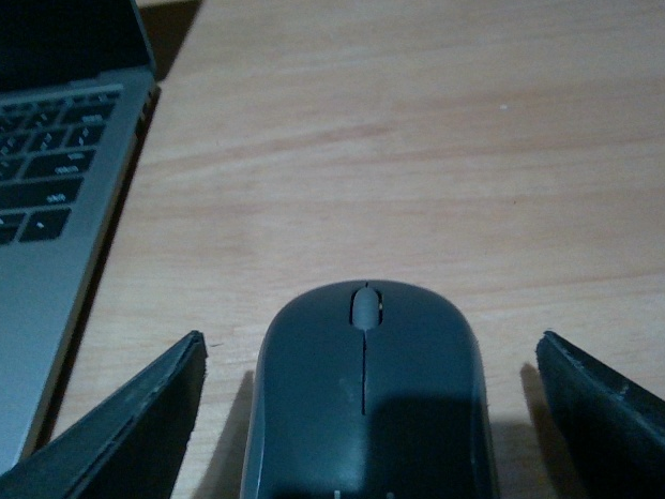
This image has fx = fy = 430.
real distance the spot at pixel (452, 453) to the wooden desk seen at (419, 152): 13 cm
real distance the spot at pixel (112, 454) to the dark grey-green mouse seen at (365, 398): 5 cm
real distance the laptop seen at (49, 216) to the spot at pixel (405, 407): 15 cm
real distance the spot at pixel (328, 267) to the spot at pixel (502, 288): 6 cm
real distance the spot at pixel (512, 312) to the spot at pixel (539, 376): 2 cm
camera-to-wooden desk seen at (419, 152) distance: 19 cm
the laptop seen at (49, 216) z distance from camera: 16 cm
the spot at pixel (452, 453) camera distance: 8 cm
